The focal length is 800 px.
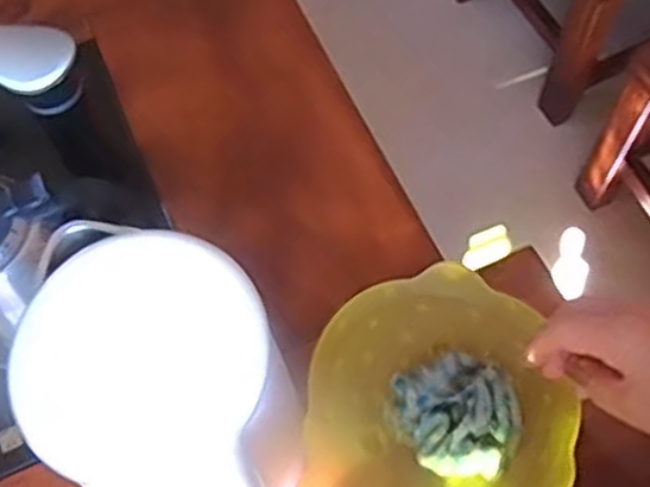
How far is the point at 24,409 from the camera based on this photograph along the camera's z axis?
395 mm

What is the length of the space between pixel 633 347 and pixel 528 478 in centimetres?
15.5

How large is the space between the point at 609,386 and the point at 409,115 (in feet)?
4.740

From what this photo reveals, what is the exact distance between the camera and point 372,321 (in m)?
0.611

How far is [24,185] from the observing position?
556 mm

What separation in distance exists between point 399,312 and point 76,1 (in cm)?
47.1

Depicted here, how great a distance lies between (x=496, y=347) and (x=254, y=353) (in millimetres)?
259

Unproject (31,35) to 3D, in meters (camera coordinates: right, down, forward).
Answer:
(-0.207, -0.147, 0.548)

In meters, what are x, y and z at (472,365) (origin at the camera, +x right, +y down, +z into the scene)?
(0.106, 0.086, 0.588)

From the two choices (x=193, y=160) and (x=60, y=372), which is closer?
(x=60, y=372)

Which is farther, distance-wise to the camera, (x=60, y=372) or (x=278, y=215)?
(x=278, y=215)

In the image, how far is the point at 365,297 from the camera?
61.0 centimetres

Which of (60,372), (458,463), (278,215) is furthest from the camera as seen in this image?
(278,215)

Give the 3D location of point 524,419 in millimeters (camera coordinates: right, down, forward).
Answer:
(140, 123, 579)

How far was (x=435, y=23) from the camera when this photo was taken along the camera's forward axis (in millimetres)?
1817

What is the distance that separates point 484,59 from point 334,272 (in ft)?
4.033

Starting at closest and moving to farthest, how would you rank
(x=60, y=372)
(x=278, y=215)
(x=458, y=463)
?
(x=60, y=372) < (x=458, y=463) < (x=278, y=215)

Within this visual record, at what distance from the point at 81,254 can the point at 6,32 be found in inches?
8.42

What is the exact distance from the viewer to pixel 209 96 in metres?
0.750

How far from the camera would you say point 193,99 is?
752 mm

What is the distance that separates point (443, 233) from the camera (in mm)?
1754

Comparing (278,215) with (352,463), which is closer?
(352,463)

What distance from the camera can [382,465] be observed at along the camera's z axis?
0.571 meters
